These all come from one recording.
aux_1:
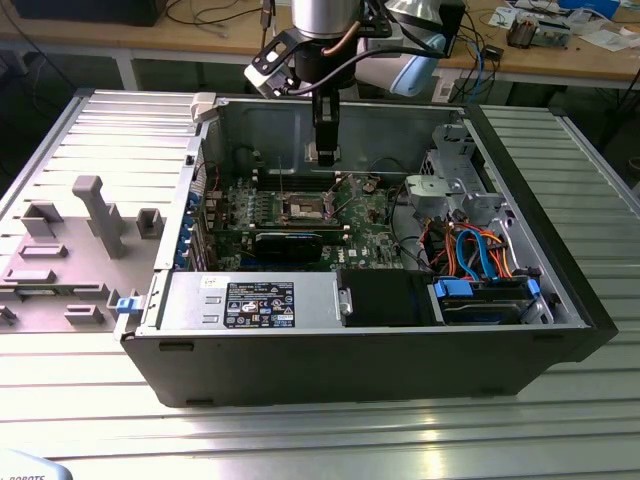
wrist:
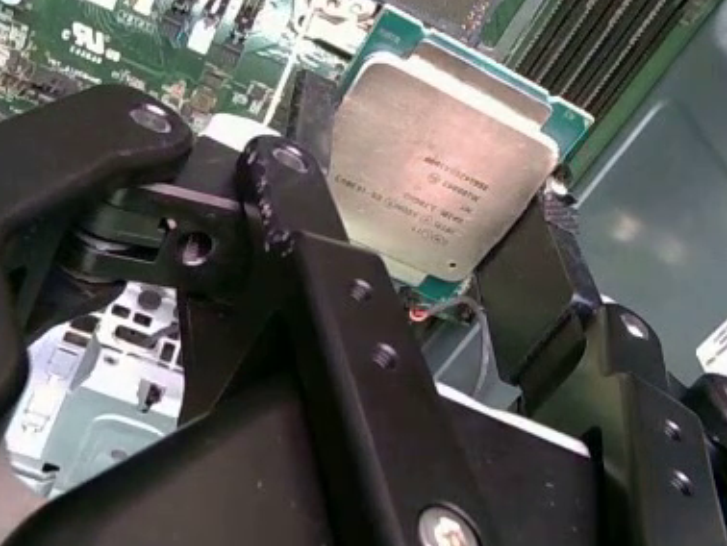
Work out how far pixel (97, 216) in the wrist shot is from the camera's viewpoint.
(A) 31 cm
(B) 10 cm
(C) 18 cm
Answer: B
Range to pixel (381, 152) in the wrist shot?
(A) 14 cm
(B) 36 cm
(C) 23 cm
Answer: A
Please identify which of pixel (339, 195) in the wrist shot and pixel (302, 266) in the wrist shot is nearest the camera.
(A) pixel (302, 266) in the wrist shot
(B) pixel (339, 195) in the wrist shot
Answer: A
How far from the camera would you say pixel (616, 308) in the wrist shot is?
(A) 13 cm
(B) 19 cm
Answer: A
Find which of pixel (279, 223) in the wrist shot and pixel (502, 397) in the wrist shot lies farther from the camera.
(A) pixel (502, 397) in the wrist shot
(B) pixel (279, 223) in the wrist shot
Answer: A
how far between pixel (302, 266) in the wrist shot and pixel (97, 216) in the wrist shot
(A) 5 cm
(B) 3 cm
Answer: B
